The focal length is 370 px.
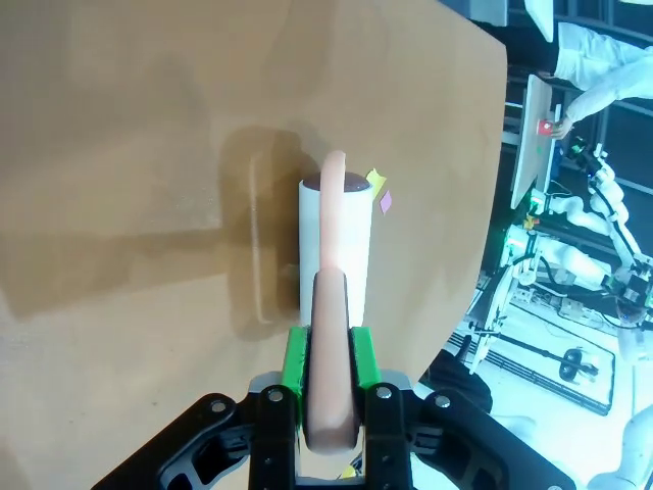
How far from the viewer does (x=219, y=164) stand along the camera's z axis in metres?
0.178

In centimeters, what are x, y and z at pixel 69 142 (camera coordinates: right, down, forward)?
(-9.8, -4.2, 11.4)

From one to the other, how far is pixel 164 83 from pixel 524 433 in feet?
2.956

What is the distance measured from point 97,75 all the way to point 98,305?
98 mm

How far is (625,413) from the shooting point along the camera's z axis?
2.539 meters

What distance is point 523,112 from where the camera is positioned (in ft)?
4.175

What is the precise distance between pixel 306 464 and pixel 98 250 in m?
0.333

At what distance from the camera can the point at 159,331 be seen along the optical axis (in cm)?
17.4

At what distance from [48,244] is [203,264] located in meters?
0.084

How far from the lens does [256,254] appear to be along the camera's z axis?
0.716ft

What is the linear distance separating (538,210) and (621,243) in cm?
86.3

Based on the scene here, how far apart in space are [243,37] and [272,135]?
2.31 inches

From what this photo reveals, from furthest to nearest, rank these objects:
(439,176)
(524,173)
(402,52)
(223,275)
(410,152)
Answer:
(524,173)
(439,176)
(410,152)
(402,52)
(223,275)

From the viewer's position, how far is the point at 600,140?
3.201m

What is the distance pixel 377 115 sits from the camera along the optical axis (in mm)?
281

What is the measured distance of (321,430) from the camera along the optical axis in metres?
0.102

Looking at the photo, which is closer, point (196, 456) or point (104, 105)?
point (196, 456)

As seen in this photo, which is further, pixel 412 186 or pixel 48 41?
pixel 412 186

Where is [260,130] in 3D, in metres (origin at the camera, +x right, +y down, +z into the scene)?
(-0.035, -0.066, 0.192)

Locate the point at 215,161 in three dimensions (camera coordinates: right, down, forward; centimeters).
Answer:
(-5.5, -4.4, 17.5)

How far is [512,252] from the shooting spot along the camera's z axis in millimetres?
1617

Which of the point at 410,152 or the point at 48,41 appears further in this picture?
the point at 410,152

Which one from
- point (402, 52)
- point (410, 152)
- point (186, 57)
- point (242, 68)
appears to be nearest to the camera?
point (186, 57)
